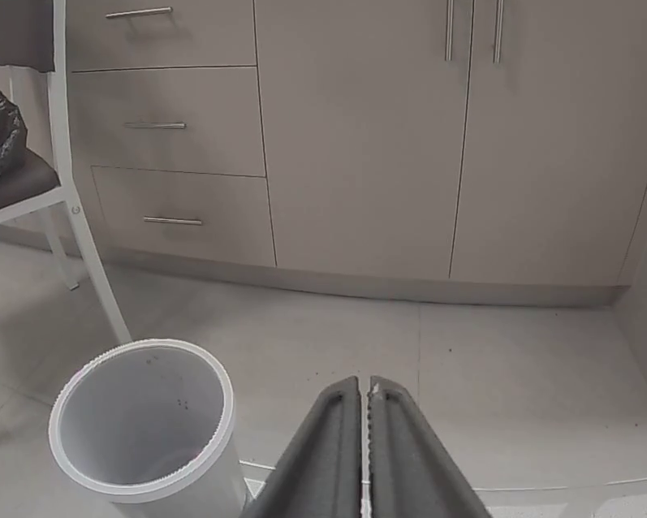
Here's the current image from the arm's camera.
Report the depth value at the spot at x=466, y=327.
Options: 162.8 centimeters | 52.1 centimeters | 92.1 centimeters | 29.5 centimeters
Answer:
92.1 centimeters
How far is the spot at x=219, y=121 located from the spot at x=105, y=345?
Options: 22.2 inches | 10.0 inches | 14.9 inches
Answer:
22.2 inches
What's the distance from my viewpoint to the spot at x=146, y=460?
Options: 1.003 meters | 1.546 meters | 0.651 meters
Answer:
0.651 meters
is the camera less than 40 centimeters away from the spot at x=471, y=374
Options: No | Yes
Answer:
No
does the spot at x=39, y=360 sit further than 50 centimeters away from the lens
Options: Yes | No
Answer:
Yes
